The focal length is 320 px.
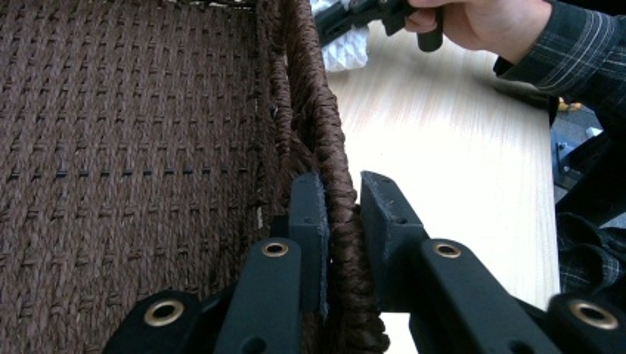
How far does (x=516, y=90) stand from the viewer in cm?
35.8

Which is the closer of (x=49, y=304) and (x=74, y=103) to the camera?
(x=49, y=304)

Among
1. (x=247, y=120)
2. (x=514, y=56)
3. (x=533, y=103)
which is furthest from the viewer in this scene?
(x=533, y=103)

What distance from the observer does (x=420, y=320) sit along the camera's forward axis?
7.2 cm

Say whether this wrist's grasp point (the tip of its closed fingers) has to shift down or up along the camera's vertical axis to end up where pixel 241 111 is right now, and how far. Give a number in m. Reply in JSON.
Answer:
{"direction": "up", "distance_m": 0.057}

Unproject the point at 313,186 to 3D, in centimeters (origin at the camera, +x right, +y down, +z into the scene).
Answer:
(0.0, 0.3, 9.8)

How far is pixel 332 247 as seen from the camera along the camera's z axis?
0.090 meters

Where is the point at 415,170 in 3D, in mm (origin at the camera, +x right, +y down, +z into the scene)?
(85, -6, 265)

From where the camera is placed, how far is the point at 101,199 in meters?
0.190

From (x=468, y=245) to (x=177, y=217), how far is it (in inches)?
8.00

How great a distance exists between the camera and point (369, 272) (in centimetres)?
8.2

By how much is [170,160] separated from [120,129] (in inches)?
1.66

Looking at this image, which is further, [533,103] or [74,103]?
[533,103]

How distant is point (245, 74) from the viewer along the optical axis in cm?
25.4

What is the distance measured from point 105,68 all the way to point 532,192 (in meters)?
0.361

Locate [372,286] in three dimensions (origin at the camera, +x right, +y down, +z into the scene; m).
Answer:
(0.015, 0.027, 0.080)

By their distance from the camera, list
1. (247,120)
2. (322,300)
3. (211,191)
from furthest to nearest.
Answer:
1. (247,120)
2. (211,191)
3. (322,300)

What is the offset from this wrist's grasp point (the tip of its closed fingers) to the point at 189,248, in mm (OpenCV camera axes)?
(-81, 34, 72)

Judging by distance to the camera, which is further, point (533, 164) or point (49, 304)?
point (533, 164)

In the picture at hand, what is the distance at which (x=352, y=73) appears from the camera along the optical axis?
0.315m

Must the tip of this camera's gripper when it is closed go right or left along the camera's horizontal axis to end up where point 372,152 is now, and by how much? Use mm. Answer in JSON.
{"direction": "right", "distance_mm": 40}

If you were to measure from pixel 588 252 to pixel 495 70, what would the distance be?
19.8 centimetres

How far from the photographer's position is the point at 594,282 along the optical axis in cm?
29.0

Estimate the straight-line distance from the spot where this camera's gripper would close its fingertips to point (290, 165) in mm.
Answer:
48

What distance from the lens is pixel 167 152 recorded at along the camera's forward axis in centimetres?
21.2

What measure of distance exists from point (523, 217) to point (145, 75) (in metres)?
0.318

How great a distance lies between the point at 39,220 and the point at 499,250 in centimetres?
30.2
